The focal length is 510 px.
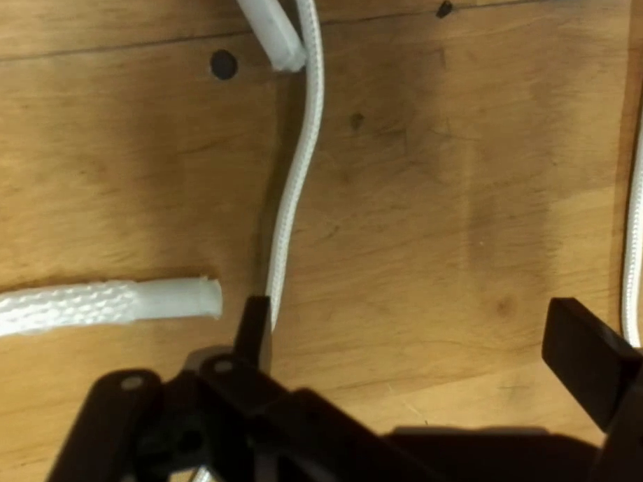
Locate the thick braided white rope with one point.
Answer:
(25,317)

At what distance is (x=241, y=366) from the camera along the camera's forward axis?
4.50 inches

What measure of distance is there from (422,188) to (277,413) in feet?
0.424

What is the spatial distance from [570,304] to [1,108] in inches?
7.13

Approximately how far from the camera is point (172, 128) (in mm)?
172

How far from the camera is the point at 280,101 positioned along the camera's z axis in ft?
0.580

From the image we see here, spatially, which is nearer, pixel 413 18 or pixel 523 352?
pixel 413 18

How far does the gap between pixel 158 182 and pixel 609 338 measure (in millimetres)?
144

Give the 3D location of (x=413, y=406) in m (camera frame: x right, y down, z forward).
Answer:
(0.042, 0.075, 0.235)

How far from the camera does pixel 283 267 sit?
0.194 m

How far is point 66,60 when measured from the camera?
0.158 metres

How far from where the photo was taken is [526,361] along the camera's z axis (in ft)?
0.789

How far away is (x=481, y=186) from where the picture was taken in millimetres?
205

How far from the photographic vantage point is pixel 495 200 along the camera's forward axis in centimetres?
20.9

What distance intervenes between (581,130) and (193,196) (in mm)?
154

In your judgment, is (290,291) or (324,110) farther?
(290,291)

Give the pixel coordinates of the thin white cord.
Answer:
(301, 150)

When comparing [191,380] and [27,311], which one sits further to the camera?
[27,311]

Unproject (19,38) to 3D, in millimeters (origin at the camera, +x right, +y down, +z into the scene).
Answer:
(-91, -61, 153)
